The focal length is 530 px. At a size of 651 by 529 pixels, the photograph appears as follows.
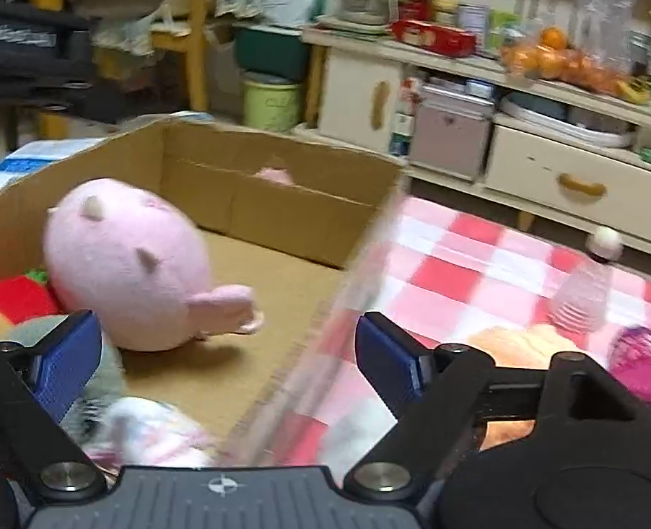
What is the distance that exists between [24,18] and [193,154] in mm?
348

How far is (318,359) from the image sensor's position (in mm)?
262

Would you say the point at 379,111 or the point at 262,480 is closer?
the point at 262,480

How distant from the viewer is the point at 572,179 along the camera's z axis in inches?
52.00

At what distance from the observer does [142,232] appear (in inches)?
11.21

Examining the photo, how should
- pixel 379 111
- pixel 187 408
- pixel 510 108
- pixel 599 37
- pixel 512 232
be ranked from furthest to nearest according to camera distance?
pixel 379 111 > pixel 510 108 > pixel 599 37 > pixel 512 232 > pixel 187 408

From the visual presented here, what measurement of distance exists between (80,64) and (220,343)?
26.4 cm

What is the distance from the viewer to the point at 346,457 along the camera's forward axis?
0.813 ft

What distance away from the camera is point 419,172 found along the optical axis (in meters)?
1.538

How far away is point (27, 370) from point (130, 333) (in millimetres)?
217

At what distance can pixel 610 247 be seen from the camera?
0.398m

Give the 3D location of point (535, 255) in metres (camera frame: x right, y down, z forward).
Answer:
(0.215, -0.003, 0.517)

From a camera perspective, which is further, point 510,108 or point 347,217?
point 510,108

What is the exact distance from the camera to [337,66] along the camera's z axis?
5.046 ft

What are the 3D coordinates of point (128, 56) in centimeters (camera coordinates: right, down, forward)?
(-70.3, -75.0, 173.6)

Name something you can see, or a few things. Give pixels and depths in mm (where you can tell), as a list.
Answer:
- tan plush (510, 347): 291 mm
- pink pig plush (135, 263): 281 mm
- clear plastic bottle (582, 289)
- small pink toy (273, 175): 437 mm
- checked bench (510, 253): 517 mm
- cardboard box (185, 195)

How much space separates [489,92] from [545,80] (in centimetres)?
16.2

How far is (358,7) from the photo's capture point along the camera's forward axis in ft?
5.039
